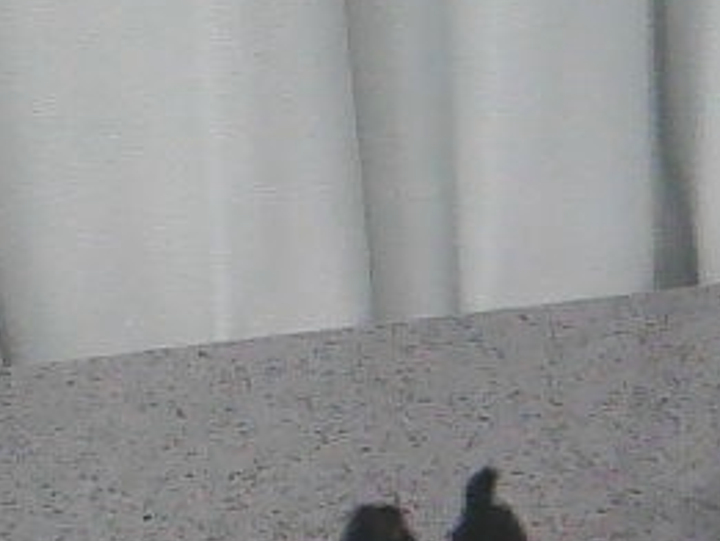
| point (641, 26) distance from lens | 0.571 m |
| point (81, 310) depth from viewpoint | 0.595 m |
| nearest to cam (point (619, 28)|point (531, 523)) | Point (531, 523) |
